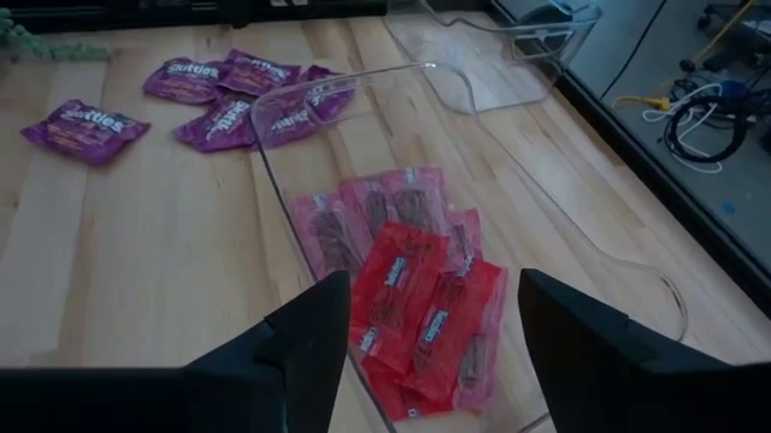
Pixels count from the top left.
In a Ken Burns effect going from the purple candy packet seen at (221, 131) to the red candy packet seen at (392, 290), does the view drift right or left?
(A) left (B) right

(B)

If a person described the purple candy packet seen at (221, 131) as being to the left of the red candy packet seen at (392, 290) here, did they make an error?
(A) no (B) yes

(A)

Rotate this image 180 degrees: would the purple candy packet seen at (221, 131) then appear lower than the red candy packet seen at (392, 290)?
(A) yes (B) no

(A)

